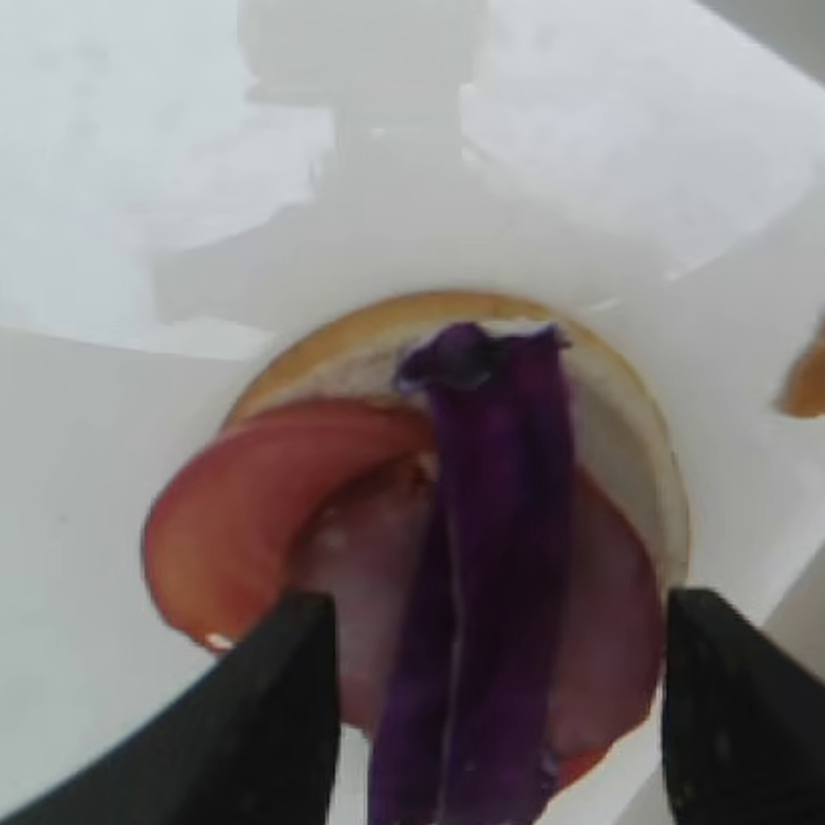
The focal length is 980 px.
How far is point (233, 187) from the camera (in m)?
0.161
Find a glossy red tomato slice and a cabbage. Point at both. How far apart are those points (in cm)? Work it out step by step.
Glossy red tomato slice: pixel (243, 532), depth ≈ 16.2 cm
Cabbage: pixel (484, 601), depth ≈ 14.2 cm
Gap in the image plane ≈ 4.1 cm
Depth gap = 16.2 - 14.2 = 2.0 cm
Total distance = sqrt(gap in the image plane^2 + depth gap^2) = sqrt(4.1^2 + 2.0^2) = 4.6 cm
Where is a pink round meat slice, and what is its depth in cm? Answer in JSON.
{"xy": [607, 625], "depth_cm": 15.9}
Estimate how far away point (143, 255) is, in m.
0.164
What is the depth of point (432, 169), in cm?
16.3
